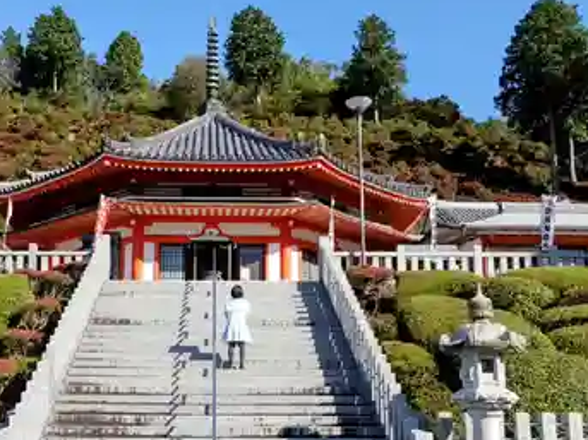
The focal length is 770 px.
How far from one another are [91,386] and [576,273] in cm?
1125

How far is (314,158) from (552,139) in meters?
37.5

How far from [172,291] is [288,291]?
8.73 feet

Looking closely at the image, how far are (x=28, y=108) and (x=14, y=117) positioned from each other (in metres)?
3.54

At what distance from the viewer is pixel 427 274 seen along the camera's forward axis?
17.7m

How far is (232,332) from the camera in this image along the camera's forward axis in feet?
42.4

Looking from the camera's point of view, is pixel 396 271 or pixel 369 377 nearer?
pixel 369 377

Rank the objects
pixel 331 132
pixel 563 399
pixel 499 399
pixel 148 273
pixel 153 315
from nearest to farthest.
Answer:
1. pixel 499 399
2. pixel 563 399
3. pixel 153 315
4. pixel 148 273
5. pixel 331 132

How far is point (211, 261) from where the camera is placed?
2521 centimetres

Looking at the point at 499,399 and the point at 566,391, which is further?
the point at 566,391

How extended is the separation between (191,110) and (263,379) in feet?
212

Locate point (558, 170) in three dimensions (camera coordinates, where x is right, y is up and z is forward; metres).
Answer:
(20.02, 3.67, 62.08)

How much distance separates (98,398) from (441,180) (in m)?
52.9

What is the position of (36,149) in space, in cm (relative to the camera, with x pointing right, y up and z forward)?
(-2061, 567, 6095)

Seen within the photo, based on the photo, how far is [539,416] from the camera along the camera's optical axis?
10825mm

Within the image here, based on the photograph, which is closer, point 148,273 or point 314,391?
point 314,391

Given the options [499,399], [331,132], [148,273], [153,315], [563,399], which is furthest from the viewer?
[331,132]

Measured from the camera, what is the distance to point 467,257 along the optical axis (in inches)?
734

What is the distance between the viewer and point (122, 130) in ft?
218

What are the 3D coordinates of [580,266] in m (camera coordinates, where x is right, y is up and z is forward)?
(6.63, -1.12, 18.77)

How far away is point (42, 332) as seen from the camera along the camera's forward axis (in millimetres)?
14418

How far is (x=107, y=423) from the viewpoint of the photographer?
10976mm

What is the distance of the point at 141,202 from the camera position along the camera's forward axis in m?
24.1
